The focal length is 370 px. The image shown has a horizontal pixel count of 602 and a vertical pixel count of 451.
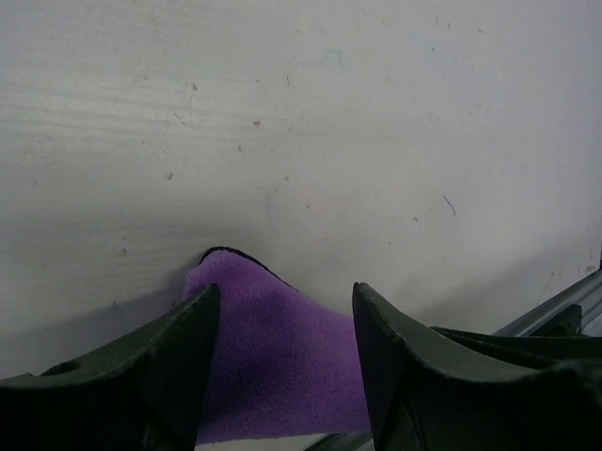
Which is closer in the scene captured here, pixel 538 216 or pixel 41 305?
pixel 41 305

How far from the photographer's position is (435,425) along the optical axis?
0.200 feet

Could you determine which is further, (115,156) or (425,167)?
(425,167)

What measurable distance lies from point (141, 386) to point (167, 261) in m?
0.09

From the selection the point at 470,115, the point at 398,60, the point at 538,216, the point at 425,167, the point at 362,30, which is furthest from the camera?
the point at 538,216

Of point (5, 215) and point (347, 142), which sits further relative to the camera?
point (347, 142)

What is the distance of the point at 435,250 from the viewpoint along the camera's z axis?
0.926 ft

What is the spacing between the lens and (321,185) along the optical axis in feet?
0.68

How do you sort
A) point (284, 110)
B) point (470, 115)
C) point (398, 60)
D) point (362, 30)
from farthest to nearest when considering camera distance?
point (470, 115), point (398, 60), point (362, 30), point (284, 110)

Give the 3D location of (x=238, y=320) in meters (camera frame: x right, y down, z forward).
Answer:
(-0.028, 0.038, 0.151)

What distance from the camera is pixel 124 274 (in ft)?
0.48

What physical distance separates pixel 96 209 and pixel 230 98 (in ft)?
0.25

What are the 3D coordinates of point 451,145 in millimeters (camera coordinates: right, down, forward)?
(112, -65, 283)

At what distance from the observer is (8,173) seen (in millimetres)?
121

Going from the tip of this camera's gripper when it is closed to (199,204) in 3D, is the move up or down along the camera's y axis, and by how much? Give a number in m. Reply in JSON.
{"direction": "up", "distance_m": 0.035}

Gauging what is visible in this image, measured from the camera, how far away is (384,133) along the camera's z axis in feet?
0.77

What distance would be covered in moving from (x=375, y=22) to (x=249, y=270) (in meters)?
0.17

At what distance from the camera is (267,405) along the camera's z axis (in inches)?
5.74

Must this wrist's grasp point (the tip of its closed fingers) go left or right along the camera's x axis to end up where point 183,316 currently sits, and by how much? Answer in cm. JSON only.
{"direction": "left", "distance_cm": 2.7}

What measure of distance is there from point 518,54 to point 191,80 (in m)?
0.32

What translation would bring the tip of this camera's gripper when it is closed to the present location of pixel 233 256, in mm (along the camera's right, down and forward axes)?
(-25, -11, 19)

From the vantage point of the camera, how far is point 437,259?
0.29 metres

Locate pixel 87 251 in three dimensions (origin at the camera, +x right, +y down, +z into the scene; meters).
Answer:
(-0.083, 0.009, 0.138)

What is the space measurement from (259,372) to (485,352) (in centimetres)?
12.6

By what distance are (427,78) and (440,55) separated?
0.078 ft

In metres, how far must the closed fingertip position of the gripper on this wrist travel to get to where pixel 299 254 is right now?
0.05

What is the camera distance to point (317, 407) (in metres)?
0.16
